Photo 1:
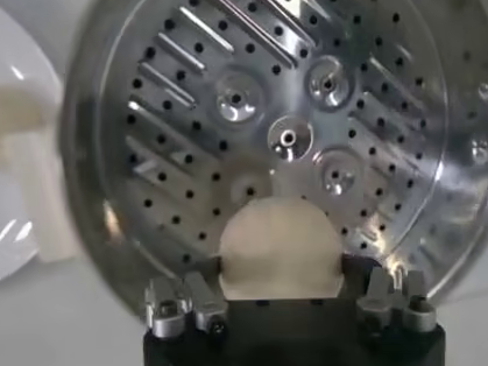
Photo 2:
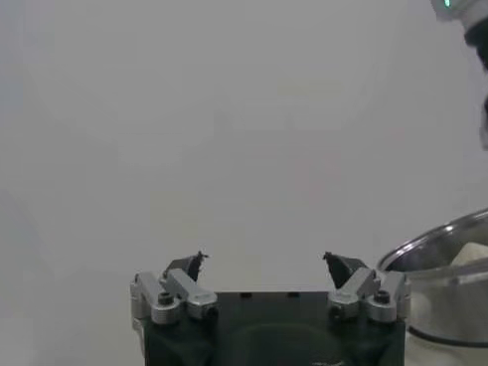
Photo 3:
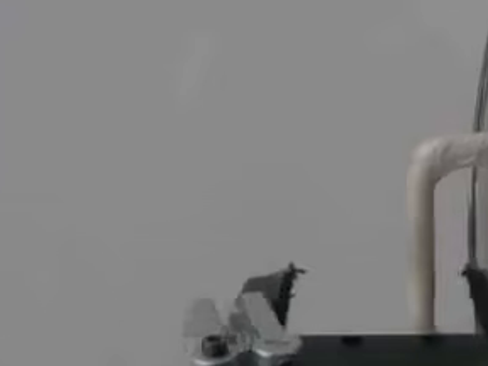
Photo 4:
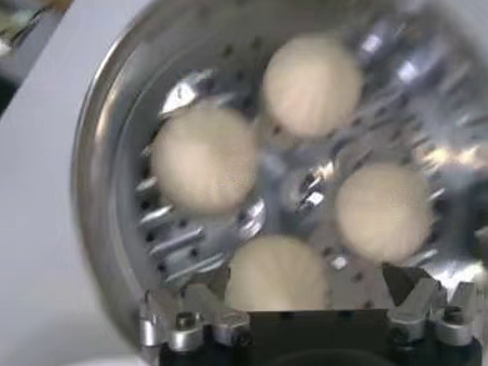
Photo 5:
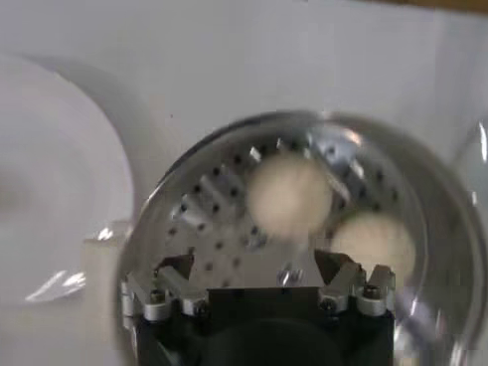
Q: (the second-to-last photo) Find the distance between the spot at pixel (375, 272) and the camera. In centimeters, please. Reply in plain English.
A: Relative to the camera, the spot at pixel (375, 272) sits at a depth of 31.0 cm.
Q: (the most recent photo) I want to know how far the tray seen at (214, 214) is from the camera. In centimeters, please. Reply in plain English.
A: Looking through the camera, the tray seen at (214, 214) is about 30.5 cm away.
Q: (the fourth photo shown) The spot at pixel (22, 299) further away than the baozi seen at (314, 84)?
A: Yep
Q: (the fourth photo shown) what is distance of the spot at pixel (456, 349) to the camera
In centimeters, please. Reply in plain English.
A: The spot at pixel (456, 349) lies at roughly 13.3 cm from the camera.
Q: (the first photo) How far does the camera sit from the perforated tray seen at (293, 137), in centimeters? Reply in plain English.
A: The perforated tray seen at (293, 137) lies at roughly 29.7 cm from the camera.
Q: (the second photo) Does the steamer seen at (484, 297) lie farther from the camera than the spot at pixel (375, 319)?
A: Yep
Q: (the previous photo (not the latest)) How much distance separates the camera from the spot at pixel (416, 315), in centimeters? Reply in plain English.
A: The distance from the camera to the spot at pixel (416, 315) is 14.5 cm.
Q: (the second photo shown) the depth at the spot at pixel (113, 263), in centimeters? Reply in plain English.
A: The depth of the spot at pixel (113, 263) is 61.2 cm.
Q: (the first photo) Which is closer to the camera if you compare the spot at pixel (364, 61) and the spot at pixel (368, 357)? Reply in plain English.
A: When the spot at pixel (364, 61) and the spot at pixel (368, 357) are compared by distance to the camera, the closer is the spot at pixel (368, 357).
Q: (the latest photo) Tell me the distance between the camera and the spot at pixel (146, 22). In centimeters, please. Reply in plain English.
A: The distance from the camera to the spot at pixel (146, 22) is 40.2 cm.
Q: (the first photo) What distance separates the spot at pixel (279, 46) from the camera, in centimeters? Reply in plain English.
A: The range from the camera to the spot at pixel (279, 46) is 28.1 cm.
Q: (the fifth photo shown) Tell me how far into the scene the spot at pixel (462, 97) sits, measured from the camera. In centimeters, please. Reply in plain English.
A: The distance from the camera to the spot at pixel (462, 97) is 44.6 cm.
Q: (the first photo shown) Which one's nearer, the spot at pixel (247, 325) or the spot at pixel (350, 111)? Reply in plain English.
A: Between the spot at pixel (350, 111) and the spot at pixel (247, 325), the nearer to the camera turns out to be the spot at pixel (247, 325).
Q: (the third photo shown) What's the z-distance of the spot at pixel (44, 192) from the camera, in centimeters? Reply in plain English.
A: The range from the camera to the spot at pixel (44, 192) is 53.5 cm.
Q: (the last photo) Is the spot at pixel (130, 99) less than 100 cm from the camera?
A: Yep
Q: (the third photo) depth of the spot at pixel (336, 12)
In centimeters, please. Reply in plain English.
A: Looking through the camera, the spot at pixel (336, 12) is about 50.3 cm away.
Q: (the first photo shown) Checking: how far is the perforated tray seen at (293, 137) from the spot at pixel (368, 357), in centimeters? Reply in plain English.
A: The distance of the perforated tray seen at (293, 137) from the spot at pixel (368, 357) is about 19.2 cm.
